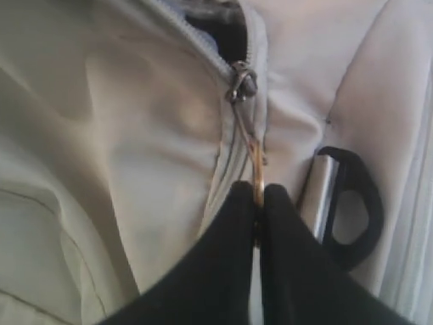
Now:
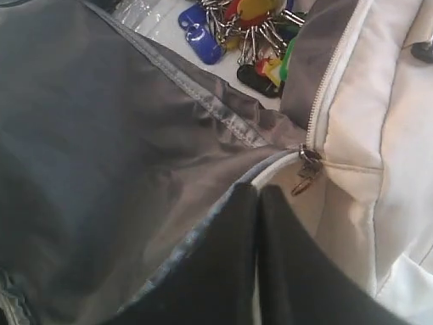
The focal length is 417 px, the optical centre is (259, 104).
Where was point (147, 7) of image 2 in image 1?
out of view
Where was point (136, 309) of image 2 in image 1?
on the gripper
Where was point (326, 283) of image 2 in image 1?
on the gripper
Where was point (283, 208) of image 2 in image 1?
on the gripper
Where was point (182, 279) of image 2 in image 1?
on the gripper
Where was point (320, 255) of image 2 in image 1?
on the gripper
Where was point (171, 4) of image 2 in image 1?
out of view
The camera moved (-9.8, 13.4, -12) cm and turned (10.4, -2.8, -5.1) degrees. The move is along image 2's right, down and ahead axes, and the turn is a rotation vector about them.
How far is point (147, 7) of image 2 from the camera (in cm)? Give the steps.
In image 1: out of view, so can't triangulate
Depth by eye ~ 44.9 cm
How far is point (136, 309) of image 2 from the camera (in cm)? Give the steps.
In image 1: it moves with the camera, so can't triangulate
Depth by eye ~ 6.1 cm
